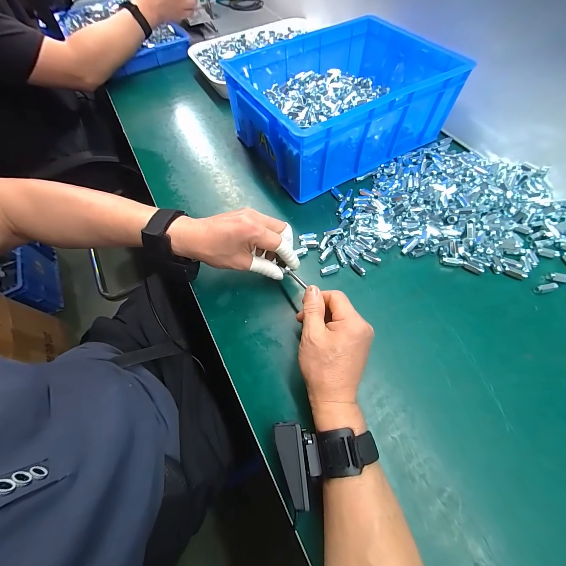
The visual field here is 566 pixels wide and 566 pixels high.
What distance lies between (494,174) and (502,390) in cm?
33.9

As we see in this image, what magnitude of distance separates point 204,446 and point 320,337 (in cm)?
28.8

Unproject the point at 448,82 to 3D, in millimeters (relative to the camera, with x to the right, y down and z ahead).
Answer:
(262, -318, 414)

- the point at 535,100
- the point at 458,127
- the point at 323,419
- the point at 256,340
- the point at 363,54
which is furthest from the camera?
the point at 363,54

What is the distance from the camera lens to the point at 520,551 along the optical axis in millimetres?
242

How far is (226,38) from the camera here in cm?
67.9

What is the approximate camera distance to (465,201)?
408 mm

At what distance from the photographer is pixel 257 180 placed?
483mm

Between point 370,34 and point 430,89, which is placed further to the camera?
point 370,34

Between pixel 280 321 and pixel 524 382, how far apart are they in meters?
0.297

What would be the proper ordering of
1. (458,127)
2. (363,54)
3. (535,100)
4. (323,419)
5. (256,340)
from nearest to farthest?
1. (323,419)
2. (256,340)
3. (535,100)
4. (458,127)
5. (363,54)

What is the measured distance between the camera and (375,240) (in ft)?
1.310

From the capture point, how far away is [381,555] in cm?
19.3

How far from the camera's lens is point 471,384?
0.307 m

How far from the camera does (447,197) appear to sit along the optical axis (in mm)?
417

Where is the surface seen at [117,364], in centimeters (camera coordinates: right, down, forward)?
(-26.2, 12.8, 41.4)

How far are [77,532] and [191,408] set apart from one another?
23.7 centimetres

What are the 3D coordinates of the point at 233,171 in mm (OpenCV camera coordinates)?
(-97, -216, 506)

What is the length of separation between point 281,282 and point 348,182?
23.4 centimetres

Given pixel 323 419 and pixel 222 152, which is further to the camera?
pixel 222 152

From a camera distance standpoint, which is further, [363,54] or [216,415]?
[363,54]

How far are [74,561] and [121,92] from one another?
863 millimetres

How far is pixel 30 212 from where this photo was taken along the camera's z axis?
0.293 m
